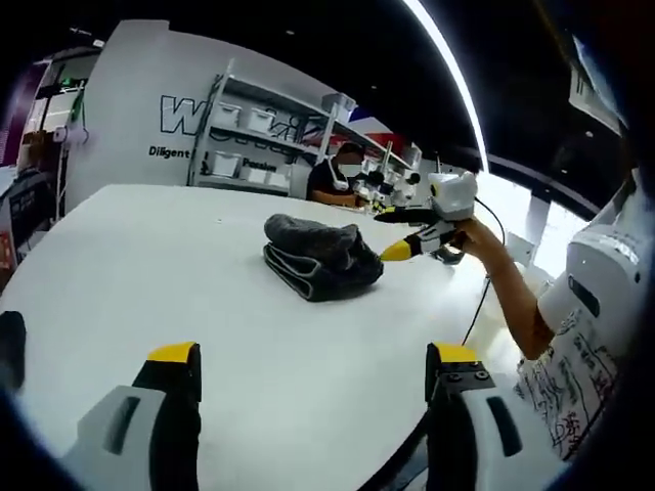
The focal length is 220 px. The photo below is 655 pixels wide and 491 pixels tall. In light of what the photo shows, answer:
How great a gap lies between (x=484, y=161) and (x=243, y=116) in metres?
5.00

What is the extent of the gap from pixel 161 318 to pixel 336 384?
197 mm

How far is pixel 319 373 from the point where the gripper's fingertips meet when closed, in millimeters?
97

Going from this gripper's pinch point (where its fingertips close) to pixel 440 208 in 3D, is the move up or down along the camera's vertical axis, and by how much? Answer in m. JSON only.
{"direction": "up", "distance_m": 0.116}

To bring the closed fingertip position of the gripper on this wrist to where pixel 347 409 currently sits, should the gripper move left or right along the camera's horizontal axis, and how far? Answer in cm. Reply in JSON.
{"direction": "right", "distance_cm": 2.6}

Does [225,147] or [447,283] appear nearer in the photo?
[447,283]

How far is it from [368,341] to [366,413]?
4.40 inches

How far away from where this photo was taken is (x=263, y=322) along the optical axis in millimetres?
238

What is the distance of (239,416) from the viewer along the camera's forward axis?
119mm

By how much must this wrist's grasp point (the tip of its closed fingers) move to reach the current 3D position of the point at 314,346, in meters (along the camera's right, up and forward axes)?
(-0.004, -0.060, 0.100)

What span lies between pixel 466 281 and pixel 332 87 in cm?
370.8

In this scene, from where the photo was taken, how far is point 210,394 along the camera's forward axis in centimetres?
12.8

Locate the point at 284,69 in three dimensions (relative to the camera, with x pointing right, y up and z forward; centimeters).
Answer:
(-53.7, 259.9, 231.2)

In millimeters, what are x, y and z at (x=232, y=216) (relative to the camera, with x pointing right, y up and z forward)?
(-271, 97, 624)

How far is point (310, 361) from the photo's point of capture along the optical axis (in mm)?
200

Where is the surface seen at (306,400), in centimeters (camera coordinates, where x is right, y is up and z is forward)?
(-1.2, -13.3, 15.3)

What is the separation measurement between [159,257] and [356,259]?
0.33 meters

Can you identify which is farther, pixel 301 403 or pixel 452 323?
pixel 452 323

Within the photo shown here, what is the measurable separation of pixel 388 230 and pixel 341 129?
249.4 cm

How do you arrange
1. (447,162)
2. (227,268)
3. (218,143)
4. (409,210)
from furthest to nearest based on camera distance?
(447,162)
(218,143)
(409,210)
(227,268)

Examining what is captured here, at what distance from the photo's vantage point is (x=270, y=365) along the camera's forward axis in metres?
0.18

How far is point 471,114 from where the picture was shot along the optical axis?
2142mm

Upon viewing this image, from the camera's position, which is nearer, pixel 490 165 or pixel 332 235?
pixel 332 235

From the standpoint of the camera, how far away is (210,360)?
16.1 cm

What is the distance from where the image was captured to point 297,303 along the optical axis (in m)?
0.30

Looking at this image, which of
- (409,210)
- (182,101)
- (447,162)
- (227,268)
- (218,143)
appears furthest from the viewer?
(447,162)

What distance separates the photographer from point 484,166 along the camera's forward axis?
3.96 meters
